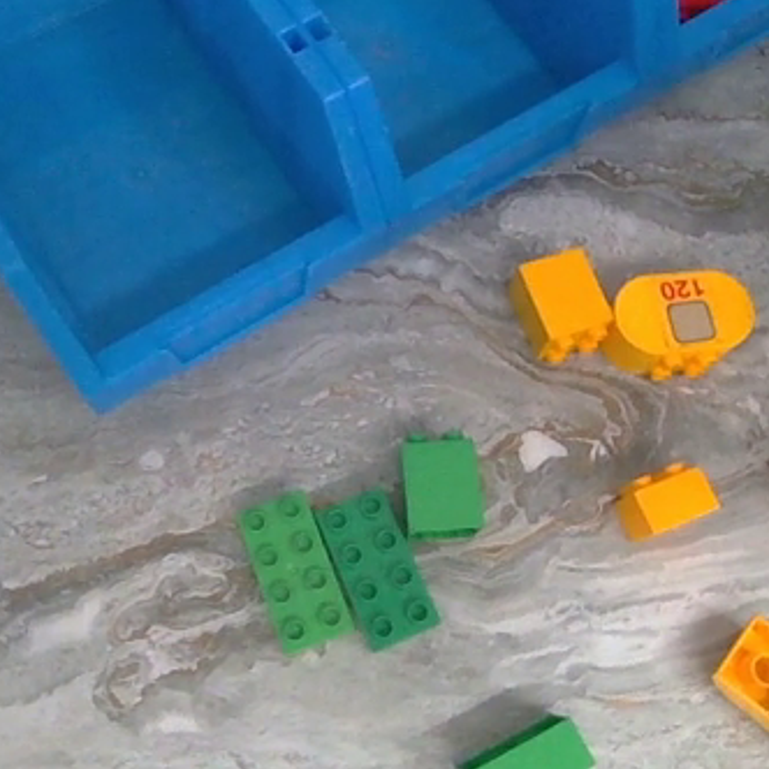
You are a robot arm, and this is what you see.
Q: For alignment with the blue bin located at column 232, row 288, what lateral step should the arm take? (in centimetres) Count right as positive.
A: -3.9
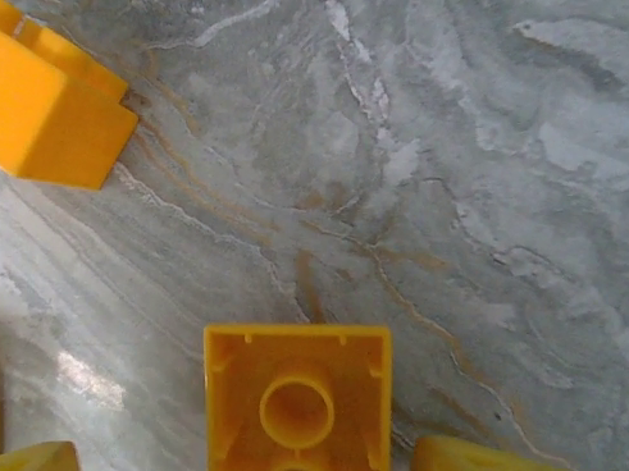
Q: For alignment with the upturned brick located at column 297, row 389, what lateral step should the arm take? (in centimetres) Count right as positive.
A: +1.0
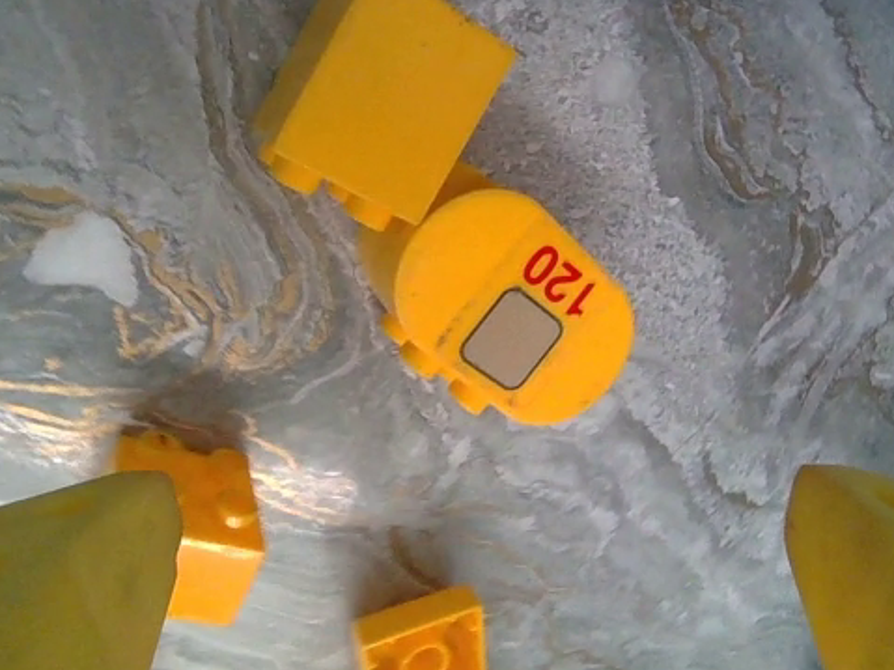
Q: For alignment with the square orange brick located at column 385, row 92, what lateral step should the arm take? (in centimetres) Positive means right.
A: -1.7
